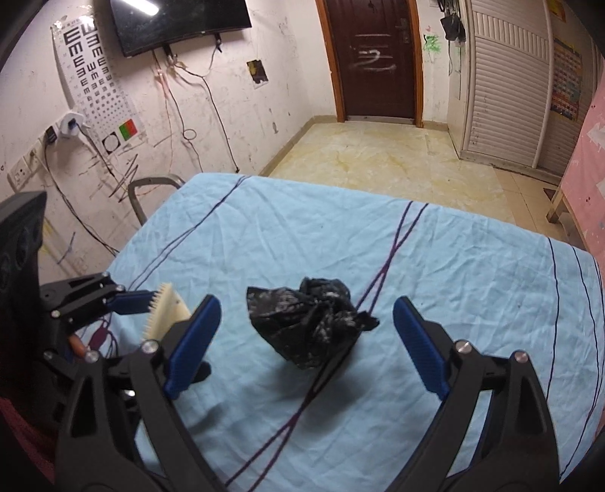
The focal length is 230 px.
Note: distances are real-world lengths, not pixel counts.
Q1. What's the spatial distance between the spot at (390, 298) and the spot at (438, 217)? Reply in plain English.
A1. Straight line: 9.3 cm.

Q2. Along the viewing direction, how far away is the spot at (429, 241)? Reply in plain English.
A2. Estimated at 17.3 cm.

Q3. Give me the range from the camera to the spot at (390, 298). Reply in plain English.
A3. The spot at (390, 298) sits about 15.1 cm away.

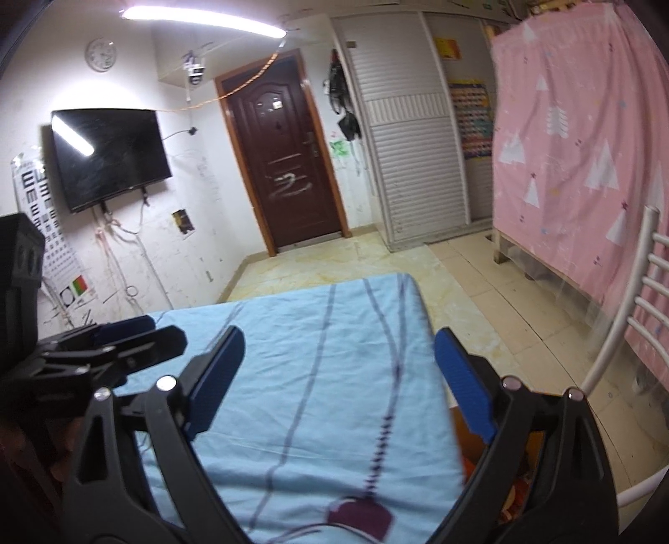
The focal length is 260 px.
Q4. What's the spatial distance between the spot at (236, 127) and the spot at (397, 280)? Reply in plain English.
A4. Straight line: 254.9 cm.

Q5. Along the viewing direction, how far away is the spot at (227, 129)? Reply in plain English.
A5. Estimated at 213.1 cm.

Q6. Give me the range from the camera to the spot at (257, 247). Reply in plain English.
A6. The spot at (257, 247) sits about 270.5 cm away.

